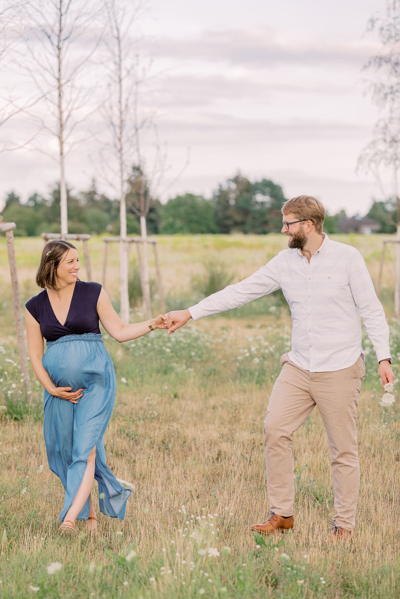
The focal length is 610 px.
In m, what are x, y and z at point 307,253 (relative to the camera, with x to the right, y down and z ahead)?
(0.76, -0.33, 4.32)

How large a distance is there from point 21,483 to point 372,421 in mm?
3960

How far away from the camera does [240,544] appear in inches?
153

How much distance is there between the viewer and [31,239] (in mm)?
50812

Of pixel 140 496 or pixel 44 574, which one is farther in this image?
pixel 140 496

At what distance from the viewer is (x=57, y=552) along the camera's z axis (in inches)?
146

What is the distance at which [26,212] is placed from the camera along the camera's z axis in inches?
2960

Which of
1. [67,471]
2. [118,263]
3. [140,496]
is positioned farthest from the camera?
[118,263]

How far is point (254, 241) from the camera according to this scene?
4406 centimetres

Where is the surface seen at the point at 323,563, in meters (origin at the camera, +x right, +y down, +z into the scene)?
(0.73, 1.56, 3.64)

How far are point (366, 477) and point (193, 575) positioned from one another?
8.40ft

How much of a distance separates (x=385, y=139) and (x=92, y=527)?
12860 millimetres

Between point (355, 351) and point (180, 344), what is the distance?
6498 millimetres

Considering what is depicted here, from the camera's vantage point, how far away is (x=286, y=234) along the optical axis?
14.0 feet

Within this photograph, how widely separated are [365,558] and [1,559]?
2191 mm

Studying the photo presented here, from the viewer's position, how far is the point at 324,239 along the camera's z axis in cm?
430

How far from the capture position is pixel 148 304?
13.2 m

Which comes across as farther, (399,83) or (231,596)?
(399,83)

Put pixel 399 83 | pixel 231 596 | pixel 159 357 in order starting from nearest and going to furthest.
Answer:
pixel 231 596 → pixel 159 357 → pixel 399 83

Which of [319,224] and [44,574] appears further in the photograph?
[319,224]

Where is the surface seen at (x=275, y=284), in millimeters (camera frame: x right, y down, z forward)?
(562, -112, 4586)

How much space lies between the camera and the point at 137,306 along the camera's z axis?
16.0 m

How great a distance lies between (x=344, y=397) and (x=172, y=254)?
30.6 metres
